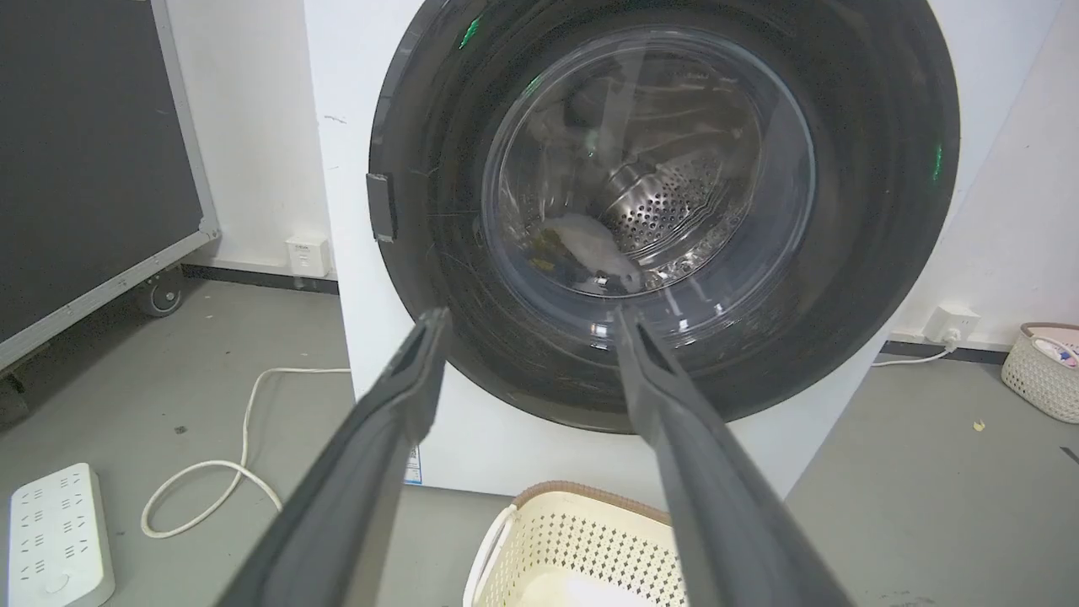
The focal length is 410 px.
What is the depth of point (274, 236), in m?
1.049
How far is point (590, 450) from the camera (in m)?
0.555
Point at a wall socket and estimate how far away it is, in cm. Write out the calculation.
Pixel: (953, 317)
Opposite edges: (931, 314), (969, 336)
Size in the image = √((969 - 931)² + (336 - 314)²) = 44 px
Physical size ≈ 11.1 cm
Depth = focal length · physical size / size in the image = 410 · 11.1 / 44 = 103.4 cm
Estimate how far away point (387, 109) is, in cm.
33.7
